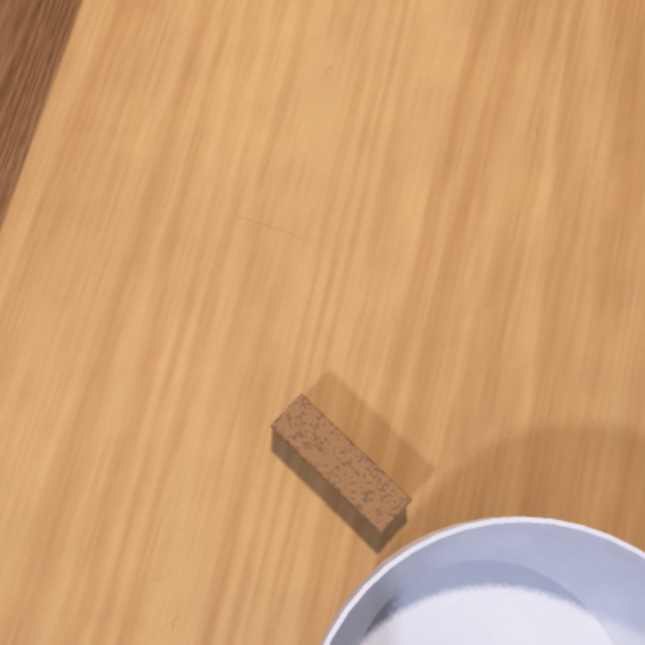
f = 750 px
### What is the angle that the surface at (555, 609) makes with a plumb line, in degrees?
90

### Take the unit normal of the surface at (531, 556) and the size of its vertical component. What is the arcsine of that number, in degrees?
32

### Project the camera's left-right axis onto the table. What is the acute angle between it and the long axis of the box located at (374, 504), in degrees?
43

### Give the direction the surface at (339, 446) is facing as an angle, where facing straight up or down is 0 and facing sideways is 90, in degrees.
0

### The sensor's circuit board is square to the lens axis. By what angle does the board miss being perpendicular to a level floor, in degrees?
78

